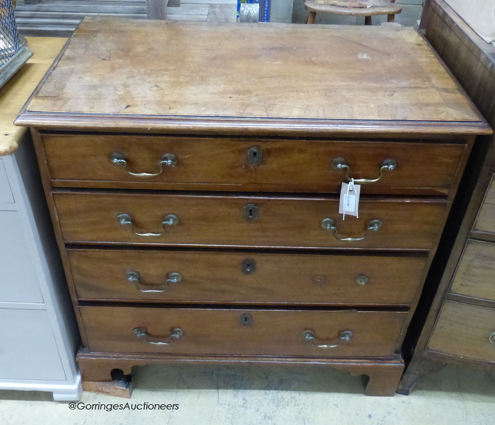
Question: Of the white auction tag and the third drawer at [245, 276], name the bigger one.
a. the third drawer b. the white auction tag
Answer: a.

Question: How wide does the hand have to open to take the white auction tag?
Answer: 0.04 metres.

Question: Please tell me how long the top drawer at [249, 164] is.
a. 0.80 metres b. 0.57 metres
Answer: a.

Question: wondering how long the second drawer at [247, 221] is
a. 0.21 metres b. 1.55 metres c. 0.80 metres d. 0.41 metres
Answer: c.

